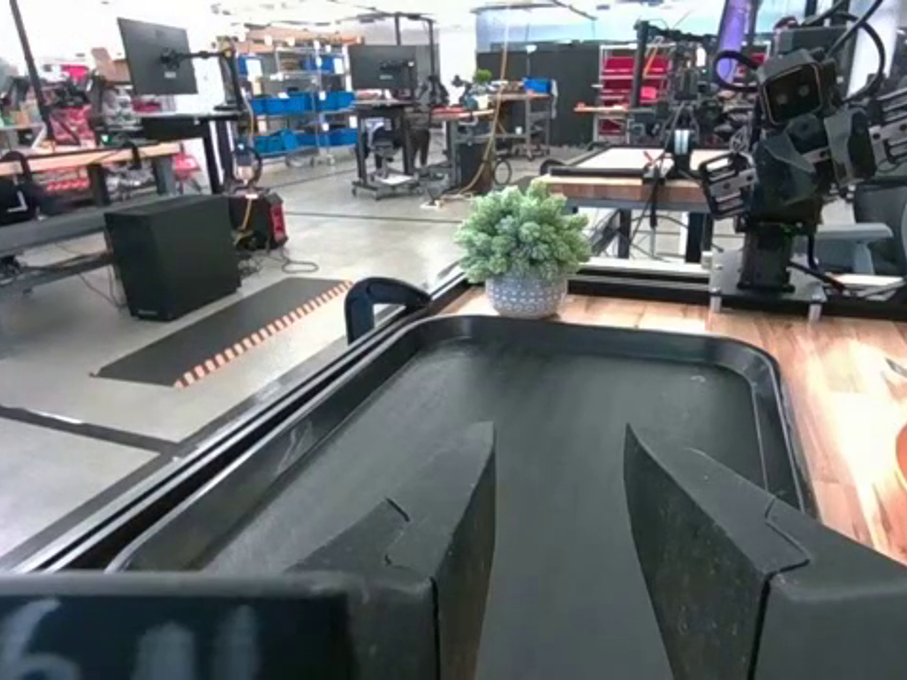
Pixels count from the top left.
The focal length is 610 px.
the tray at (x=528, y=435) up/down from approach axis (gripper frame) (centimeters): down 17
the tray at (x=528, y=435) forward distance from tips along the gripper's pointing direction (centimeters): 32
